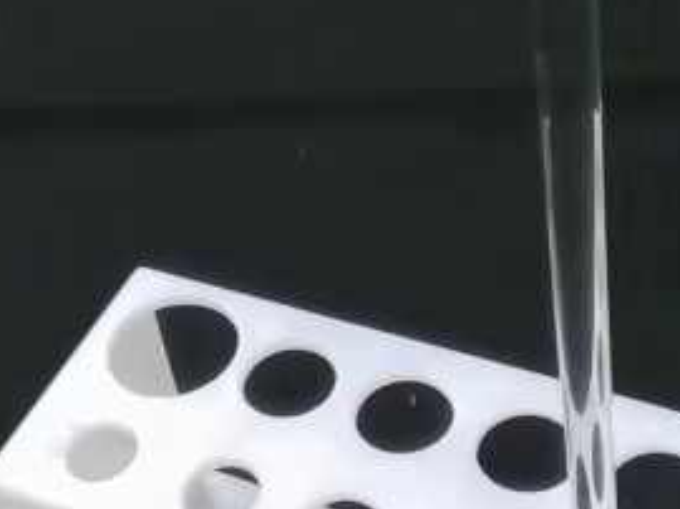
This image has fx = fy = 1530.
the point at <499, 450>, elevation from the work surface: 75 mm.
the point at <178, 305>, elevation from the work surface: 85 mm.
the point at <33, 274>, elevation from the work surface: 0 mm.
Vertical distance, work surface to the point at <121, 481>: 89 mm.
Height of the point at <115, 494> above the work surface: 89 mm.
